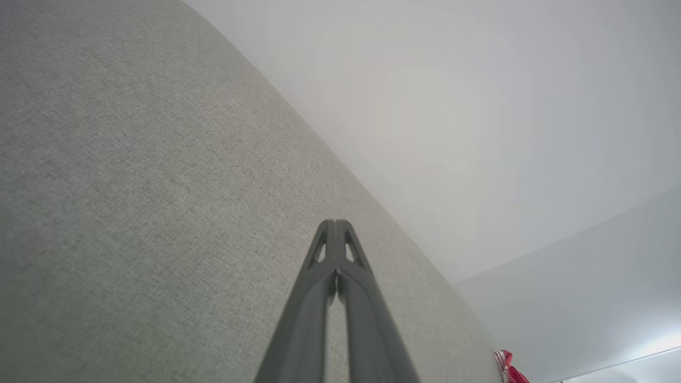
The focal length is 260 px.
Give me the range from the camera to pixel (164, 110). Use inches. About 8.8 in
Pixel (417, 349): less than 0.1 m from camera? No
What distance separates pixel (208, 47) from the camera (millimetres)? About 356 mm
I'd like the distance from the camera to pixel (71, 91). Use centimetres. About 17.3 cm
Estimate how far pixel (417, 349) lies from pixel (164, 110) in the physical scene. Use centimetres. About 37.1 cm
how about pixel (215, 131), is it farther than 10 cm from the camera Yes
